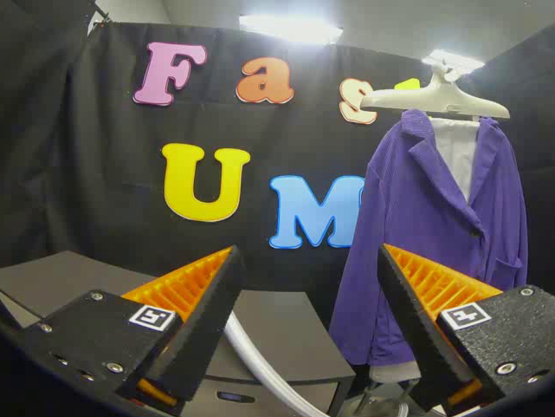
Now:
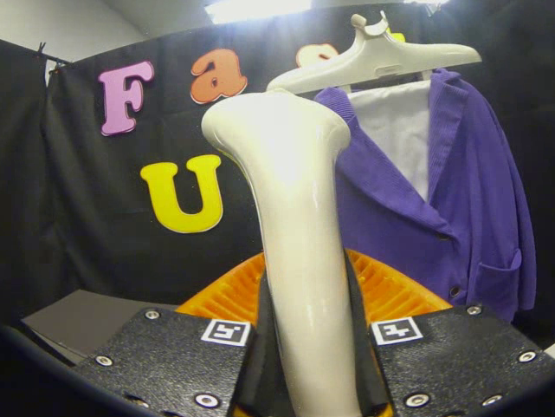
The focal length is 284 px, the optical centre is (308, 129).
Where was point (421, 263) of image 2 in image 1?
[455, 256]
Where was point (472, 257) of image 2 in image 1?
[491, 253]
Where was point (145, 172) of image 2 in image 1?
[167, 149]
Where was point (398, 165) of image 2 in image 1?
[453, 174]
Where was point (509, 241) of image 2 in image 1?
[514, 248]
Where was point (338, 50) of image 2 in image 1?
[374, 89]
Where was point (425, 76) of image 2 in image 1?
[474, 119]
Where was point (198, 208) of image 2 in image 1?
[213, 198]
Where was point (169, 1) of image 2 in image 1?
[212, 0]
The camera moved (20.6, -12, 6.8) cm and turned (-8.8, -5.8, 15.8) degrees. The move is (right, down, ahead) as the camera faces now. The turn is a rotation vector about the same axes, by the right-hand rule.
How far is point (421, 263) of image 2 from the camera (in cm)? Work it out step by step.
Match in image 1: (455, 256)
Lens distortion: too large to triangulate
Estimated depth: about 37.0 cm
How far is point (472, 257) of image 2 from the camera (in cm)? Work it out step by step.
Match in image 1: (491, 253)
Lens distortion: too large to triangulate
Estimated depth: about 34.4 cm
